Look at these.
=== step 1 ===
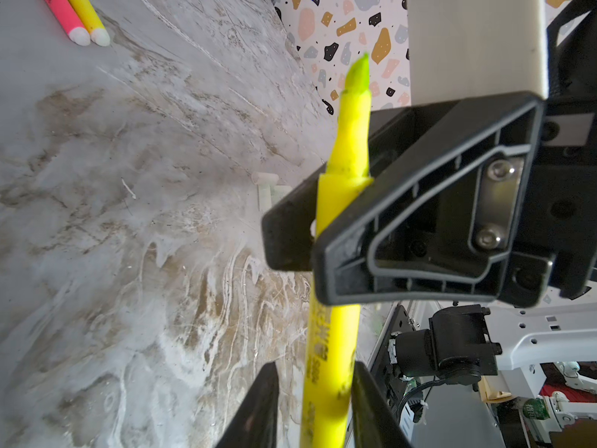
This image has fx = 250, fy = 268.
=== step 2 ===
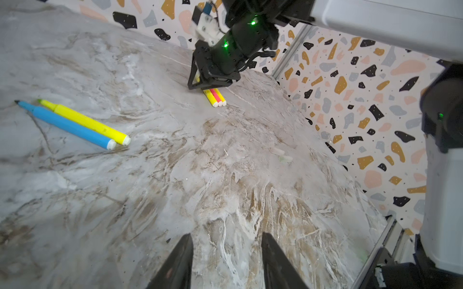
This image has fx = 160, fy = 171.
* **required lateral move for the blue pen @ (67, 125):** Left.
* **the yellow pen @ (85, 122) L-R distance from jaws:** Left by 8.0 inches.
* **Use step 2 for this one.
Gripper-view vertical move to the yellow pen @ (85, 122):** Up.
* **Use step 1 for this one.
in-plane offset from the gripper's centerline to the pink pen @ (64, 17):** Left by 8.4 inches, then up by 5.8 inches.
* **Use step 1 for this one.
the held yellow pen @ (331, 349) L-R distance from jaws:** Right by 0.2 inches.
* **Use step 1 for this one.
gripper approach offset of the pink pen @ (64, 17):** 8.5 inches.
